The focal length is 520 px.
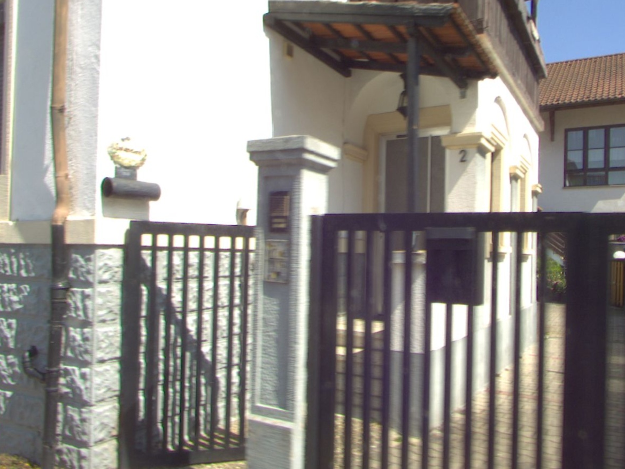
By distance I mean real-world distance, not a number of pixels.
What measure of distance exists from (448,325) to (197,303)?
6.74 feet

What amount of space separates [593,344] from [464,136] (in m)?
6.14

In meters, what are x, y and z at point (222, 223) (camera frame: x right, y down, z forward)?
(-0.71, -0.08, 4.26)

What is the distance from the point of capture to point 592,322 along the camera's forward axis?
12.4 m

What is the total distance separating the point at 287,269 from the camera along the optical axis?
2552 mm

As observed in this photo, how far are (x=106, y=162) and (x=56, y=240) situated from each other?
0.55 m

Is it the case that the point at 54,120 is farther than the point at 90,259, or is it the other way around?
the point at 54,120

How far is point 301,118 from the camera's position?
519 cm

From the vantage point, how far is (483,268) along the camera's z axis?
2176 mm

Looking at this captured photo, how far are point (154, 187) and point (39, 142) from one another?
2.76 ft

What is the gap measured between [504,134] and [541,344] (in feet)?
13.7

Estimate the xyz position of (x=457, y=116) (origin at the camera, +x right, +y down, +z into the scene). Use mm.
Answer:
(1528, -1183, 5448)

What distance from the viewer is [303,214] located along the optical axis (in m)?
2.54

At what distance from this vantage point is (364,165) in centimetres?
648

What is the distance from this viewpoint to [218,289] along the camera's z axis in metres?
4.15

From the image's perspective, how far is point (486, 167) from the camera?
5589 millimetres

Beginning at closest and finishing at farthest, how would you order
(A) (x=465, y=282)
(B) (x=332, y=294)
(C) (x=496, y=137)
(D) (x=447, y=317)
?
(A) (x=465, y=282) < (B) (x=332, y=294) < (D) (x=447, y=317) < (C) (x=496, y=137)

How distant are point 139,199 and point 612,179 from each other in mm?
20284

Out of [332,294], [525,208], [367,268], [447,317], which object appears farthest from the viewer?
[525,208]

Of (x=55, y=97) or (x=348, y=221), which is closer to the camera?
(x=348, y=221)

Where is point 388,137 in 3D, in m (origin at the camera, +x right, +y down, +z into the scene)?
(0.95, -1.16, 6.50)

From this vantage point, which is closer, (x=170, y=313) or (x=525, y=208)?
(x=170, y=313)

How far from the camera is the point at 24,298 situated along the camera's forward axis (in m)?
3.57
